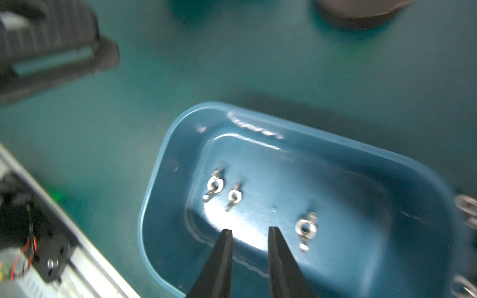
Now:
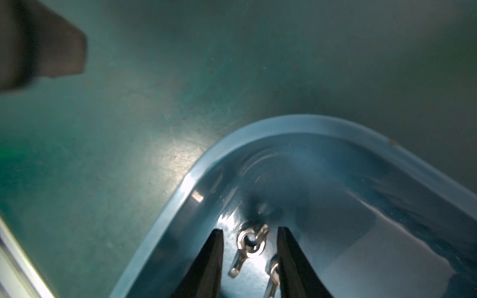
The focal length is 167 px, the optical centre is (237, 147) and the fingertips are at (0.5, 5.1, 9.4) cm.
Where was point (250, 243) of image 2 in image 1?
[215, 187]
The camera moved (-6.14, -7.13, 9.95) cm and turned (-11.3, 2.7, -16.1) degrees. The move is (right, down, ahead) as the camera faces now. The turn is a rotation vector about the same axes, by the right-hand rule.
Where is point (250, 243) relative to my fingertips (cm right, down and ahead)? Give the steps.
Match in image 1: (215, 187)
Lens distortion: small
Without the rotation = (215, 187) rotated by (11.3, -2.7, 16.1) degrees = (202, 145)
Disparity in y = 145 - 243 = -98 px
Pixels from centre = 145 - 147 = -2 px
Depth = (focal length * move down - pixels from centre * move ahead) / disparity = (167 * (-7.13) - (-2) * 9.95) / (-98) = (-1190.71 - (-19.9)) / (-98) = -1170.81 / (-98) = 11.9 cm
Right of the camera ≈ 0.9 cm
Down from the camera ≈ 6.4 cm
Offset = (right, down, depth) - fingertips = (0.9, 6.4, 11.9) - (0.5, 5.1, 9.4) = (0.4, 1.3, 2.5) cm
Would the fingertips close on that exact spot? no
